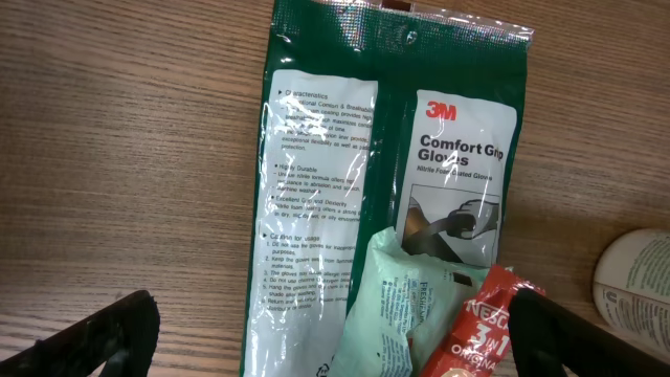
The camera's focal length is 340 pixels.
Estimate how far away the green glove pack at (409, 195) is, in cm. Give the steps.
Real size ≈ 12.8 cm
Edge pixels: (257, 183), (503, 204)
Size in pixels = √((503 - 257)² + (204 - 183)²) = 247 px
Distance from the camera = focal length × real size / size in pixels = 340 × 12.8 / 247 = 17.6 cm
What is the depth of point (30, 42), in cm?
15.7
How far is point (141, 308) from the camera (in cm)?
8.4
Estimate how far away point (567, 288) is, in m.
0.205
